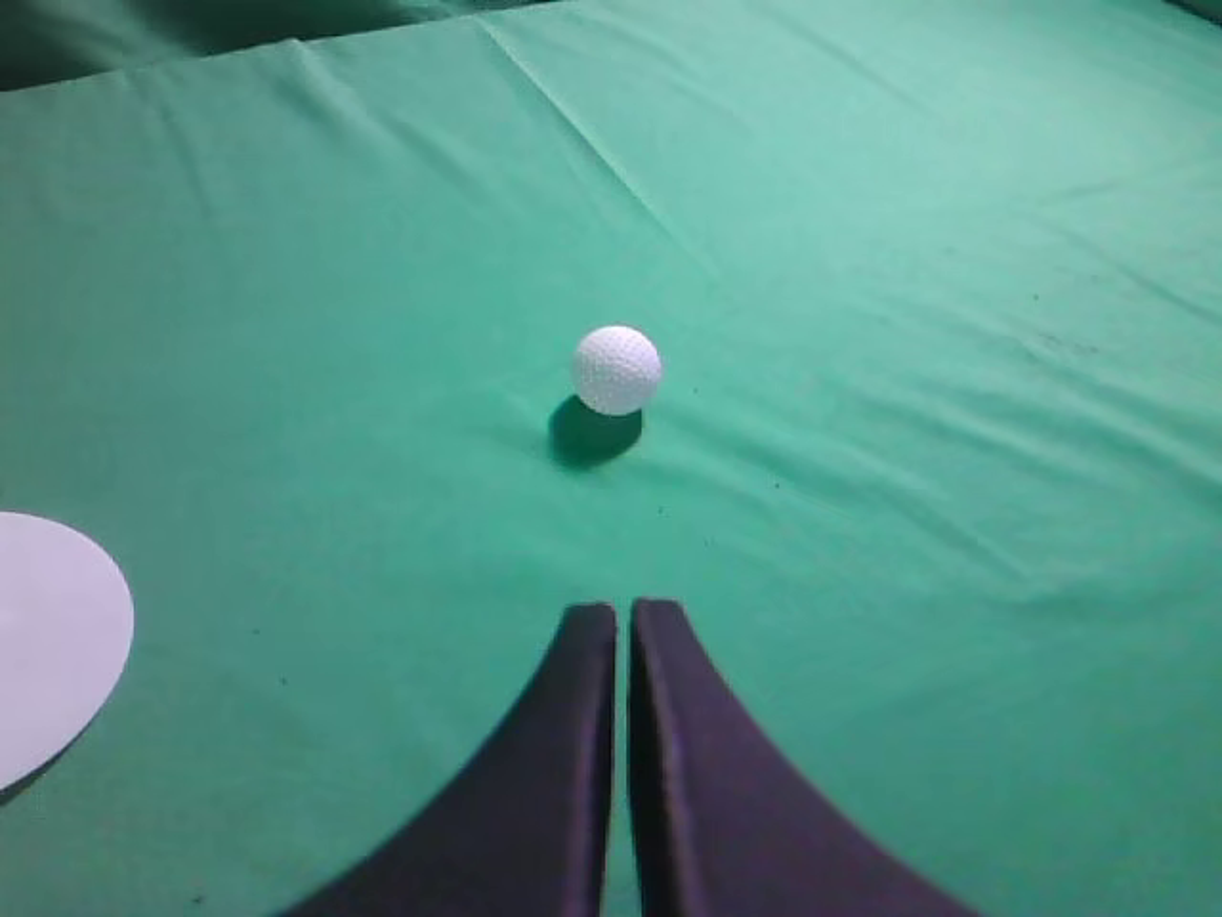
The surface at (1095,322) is 0mm above the table.
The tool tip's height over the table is 200mm.
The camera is 309mm above the table.
